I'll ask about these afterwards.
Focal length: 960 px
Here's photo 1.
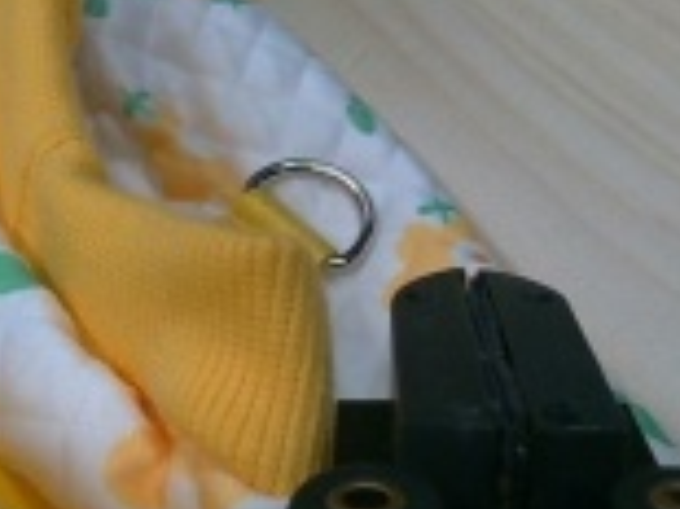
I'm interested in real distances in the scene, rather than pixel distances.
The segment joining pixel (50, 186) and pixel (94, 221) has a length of 10mm.
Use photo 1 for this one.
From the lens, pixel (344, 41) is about 223mm away.
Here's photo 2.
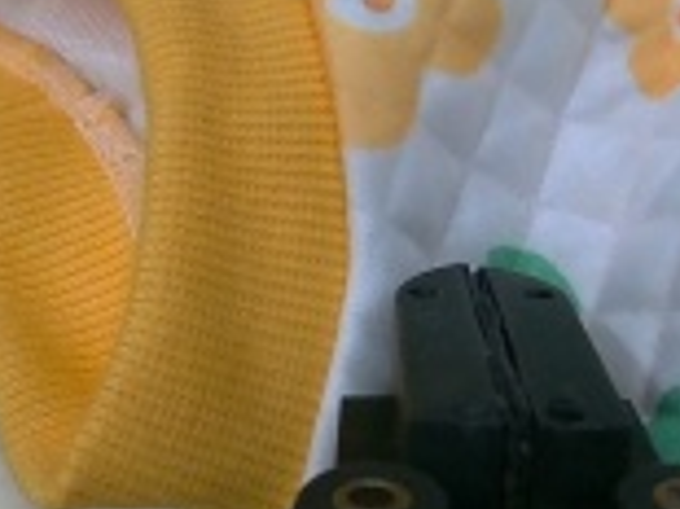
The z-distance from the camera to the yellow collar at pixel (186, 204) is 94mm.
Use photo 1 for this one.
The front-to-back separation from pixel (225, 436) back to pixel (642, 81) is 112mm.
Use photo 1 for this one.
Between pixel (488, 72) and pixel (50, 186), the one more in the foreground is pixel (50, 186).
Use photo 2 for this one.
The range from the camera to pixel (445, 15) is 109mm.
